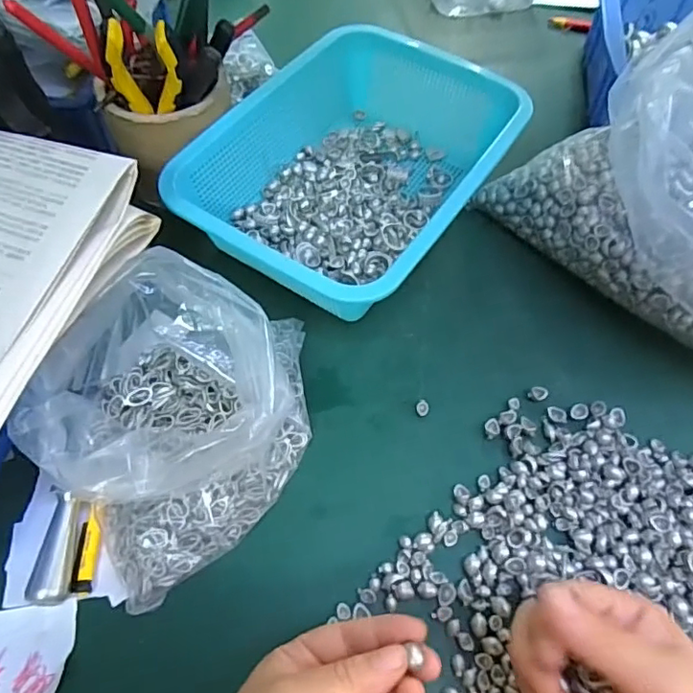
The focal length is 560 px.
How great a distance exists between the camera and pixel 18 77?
354mm

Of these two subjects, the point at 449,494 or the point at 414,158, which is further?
the point at 414,158

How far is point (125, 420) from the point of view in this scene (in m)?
0.336

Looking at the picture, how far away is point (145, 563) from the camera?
0.318m

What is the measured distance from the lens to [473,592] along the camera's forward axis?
324 mm

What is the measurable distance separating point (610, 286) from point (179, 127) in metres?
0.335

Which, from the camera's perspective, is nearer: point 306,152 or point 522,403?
point 522,403

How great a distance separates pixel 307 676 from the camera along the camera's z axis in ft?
0.777

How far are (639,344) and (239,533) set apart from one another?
1.061 feet

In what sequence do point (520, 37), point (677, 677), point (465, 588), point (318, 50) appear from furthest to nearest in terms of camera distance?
1. point (520, 37)
2. point (318, 50)
3. point (465, 588)
4. point (677, 677)

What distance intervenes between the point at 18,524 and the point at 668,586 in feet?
1.282

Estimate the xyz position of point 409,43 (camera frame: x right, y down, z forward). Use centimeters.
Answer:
(5.6, -26.6, 49.0)

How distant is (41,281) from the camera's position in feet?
0.954

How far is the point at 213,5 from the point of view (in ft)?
2.193

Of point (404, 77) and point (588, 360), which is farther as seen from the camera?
point (404, 77)

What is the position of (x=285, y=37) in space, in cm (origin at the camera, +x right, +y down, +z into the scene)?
(-7.2, -36.3, 65.7)

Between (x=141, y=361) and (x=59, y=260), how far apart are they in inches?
3.46

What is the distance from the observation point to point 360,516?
0.347 metres

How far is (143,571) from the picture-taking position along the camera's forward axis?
31.8cm

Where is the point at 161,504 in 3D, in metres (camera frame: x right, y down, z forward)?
(-0.110, 0.094, 0.332)

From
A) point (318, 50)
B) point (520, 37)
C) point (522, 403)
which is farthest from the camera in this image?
point (520, 37)

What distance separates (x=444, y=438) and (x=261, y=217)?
0.233 meters

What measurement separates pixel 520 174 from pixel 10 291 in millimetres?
378
